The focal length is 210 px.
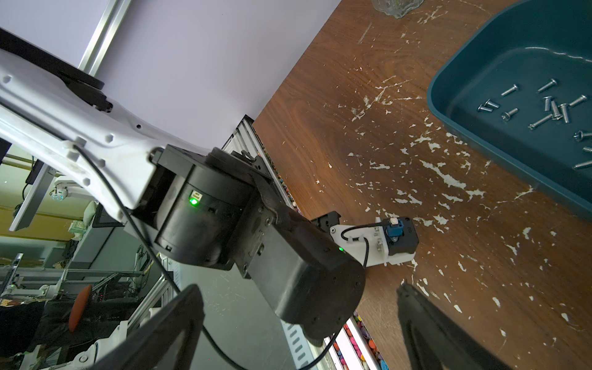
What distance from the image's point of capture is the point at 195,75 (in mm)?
582

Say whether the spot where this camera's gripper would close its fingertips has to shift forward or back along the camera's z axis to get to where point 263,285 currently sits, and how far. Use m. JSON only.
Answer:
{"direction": "forward", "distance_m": 0.045}

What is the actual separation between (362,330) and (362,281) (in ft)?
0.69

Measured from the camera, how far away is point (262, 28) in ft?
1.85

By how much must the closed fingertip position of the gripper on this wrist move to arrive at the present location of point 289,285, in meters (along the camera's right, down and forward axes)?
(-0.005, 0.010, 0.031)

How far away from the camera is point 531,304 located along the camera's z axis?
21.2 cm

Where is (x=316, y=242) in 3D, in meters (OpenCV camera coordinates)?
(0.014, 0.042, 0.149)

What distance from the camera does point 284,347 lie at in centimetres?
36.5

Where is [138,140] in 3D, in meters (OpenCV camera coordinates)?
(-0.126, -0.029, 0.164)

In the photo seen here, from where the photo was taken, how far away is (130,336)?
0.218 feet

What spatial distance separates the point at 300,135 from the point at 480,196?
14.00 inches

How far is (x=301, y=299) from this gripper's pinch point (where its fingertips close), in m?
0.03

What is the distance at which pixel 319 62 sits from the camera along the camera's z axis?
550 millimetres

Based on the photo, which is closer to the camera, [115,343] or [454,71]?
[454,71]

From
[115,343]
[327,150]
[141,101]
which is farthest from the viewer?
[115,343]

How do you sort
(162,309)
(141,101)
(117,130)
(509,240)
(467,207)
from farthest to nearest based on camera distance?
(141,101) → (467,207) → (509,240) → (117,130) → (162,309)

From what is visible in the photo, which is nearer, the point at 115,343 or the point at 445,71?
the point at 445,71

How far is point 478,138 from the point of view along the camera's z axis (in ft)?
0.74

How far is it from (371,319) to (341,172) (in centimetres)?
22.8

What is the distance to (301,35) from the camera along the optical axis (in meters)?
0.60

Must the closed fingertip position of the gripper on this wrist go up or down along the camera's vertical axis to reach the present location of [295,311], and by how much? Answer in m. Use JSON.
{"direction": "down", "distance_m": 0.023}

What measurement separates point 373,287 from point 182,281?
608 mm

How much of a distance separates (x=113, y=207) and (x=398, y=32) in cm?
52.3

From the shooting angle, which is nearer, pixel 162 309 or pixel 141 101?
pixel 162 309

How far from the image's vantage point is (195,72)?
578 millimetres

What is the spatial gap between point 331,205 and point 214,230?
10.71 inches

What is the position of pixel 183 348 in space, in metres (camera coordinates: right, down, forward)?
(-0.047, 0.065, 0.086)
